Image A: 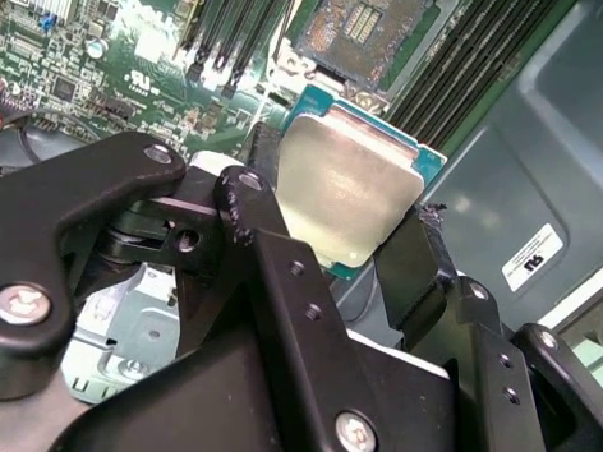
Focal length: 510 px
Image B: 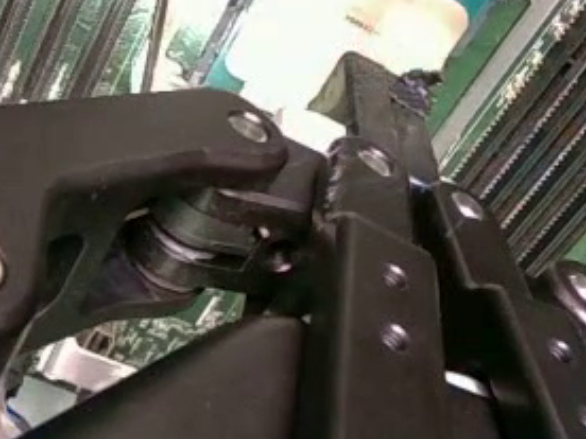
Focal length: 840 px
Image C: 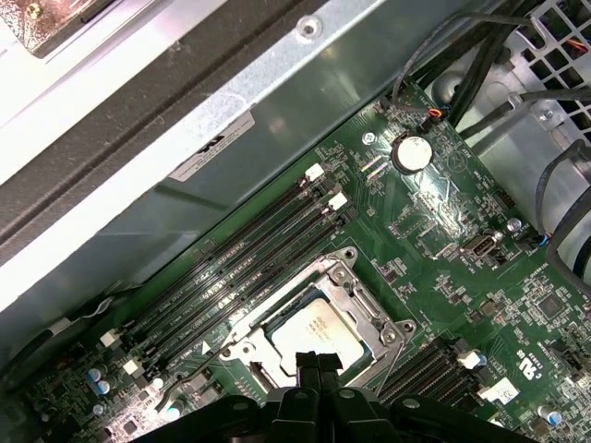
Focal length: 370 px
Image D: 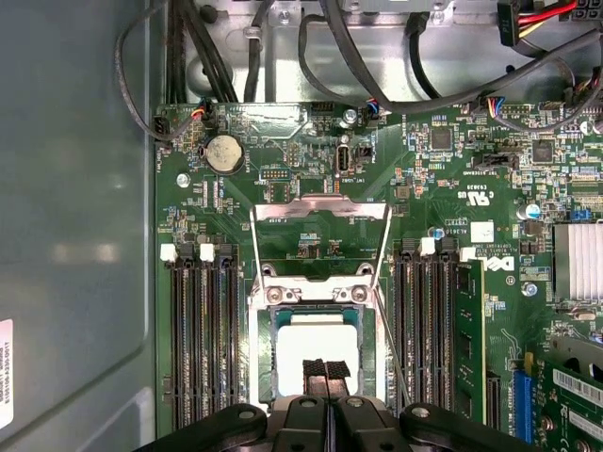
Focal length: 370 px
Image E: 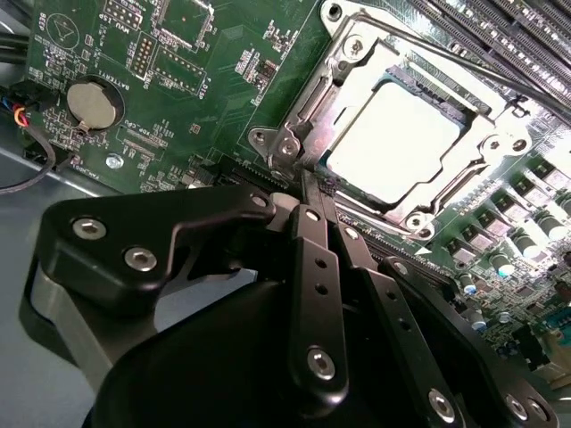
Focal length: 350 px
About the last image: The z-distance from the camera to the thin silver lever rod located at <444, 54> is 12.8 centimetres.
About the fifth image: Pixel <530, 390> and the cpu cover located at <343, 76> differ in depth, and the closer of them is pixel <530, 390>.
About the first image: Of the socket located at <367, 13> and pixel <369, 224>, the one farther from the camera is the socket located at <367, 13>.
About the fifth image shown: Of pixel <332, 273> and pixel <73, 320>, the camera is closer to pixel <73, 320>.
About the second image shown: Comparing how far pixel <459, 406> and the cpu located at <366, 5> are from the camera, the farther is the cpu located at <366, 5>.
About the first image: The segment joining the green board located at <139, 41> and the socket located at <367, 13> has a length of 12.3 centimetres.
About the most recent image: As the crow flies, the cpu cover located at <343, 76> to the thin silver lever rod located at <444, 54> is 3.7 centimetres.
